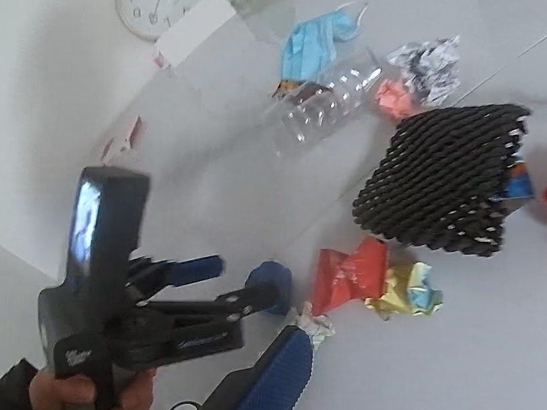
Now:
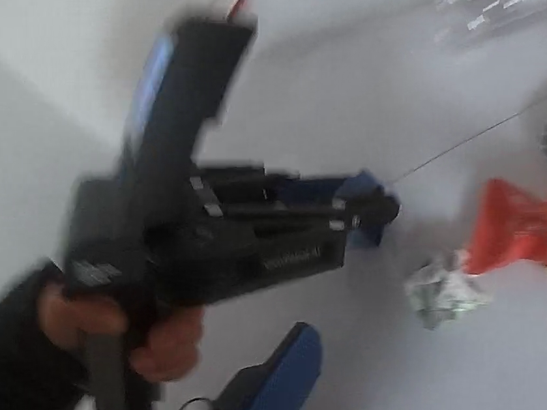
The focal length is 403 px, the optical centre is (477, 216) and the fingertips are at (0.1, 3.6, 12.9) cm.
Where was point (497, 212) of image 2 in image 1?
[325, 271]
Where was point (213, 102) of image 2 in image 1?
[134, 235]
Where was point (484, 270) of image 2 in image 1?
[324, 311]
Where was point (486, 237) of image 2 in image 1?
[321, 289]
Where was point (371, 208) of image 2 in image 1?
[256, 297]
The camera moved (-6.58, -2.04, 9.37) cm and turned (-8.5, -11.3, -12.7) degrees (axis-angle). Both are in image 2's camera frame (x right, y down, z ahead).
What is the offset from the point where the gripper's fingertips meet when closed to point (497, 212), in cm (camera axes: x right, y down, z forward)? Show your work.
Match in image 1: (325, 271)
Lens distortion: too large to triangulate
Estimated depth ≈ 20.2 cm
Right of the camera = (x − centre x) × depth / focal length = (497 − 477) × 20.2 / 403 = 1.0 cm
Down from the camera = (y − centre y) × depth / focal length = (212 − 216) × 20.2 / 403 = -0.2 cm
Offset = (right, down, depth) − fingertips = (1.0, -0.2, 20.2) − (0.1, 3.6, 12.9) = (0.9, -3.8, 7.3) cm
Would the fingertips close on that exact spot? no
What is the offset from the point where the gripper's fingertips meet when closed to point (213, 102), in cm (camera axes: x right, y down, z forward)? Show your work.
Match in image 1: (134, 235)
Lens distortion: too large to triangulate
Estimated depth ≈ 11.0 cm
Right of the camera ≈ -8.8 cm
Down from the camera ≈ -3.9 cm
Offset = (right, down, depth) − fingertips = (-8.8, -3.9, 11.0) − (0.1, 3.6, 12.9) = (-8.9, -7.5, -1.9) cm
Would the fingertips close on that exact spot? no
